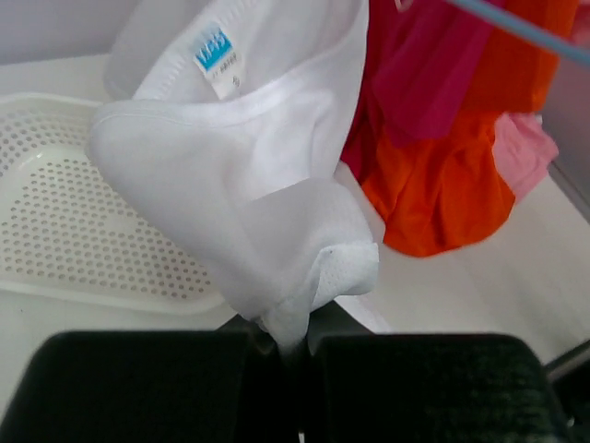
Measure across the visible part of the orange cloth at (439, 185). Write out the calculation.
True span ≈ 20.2 cm
Opposite edges: (372, 202), (496, 171)
Span in the image = sqrt((496 - 372)^2 + (202 - 171)^2) = 128 px
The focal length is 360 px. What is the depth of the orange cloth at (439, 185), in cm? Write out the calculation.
Distance from the camera = focal length * true span / span in the image = 360 * 20.2 / 128 = 56.8 cm
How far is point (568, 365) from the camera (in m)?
0.465
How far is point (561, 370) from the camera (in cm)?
46.1
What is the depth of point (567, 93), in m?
0.680
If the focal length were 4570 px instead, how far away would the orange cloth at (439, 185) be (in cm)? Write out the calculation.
Distance from the camera = focal length * true span / span in the image = 4570 * 20.2 / 128 = 721.2 cm
